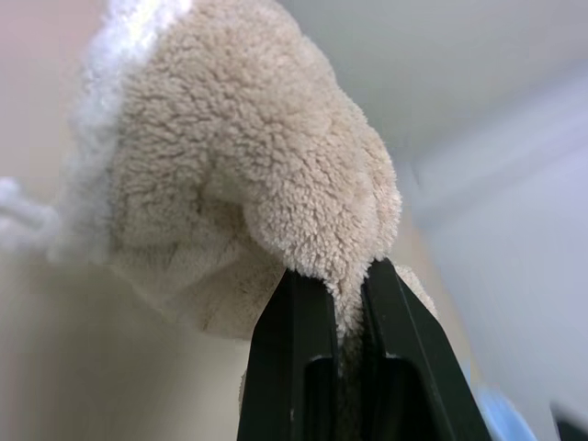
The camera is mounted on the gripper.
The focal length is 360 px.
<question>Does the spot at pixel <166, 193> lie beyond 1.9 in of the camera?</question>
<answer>yes</answer>
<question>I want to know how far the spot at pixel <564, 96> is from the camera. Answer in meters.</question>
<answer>Roughly 0.855 m from the viewpoint.</answer>
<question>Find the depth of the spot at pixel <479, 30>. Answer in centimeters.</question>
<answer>Approximately 77.8 cm.</answer>
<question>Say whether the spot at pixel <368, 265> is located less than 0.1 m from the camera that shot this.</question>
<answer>yes</answer>
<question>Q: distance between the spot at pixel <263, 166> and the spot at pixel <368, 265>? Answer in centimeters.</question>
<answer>approx 2.9 cm</answer>
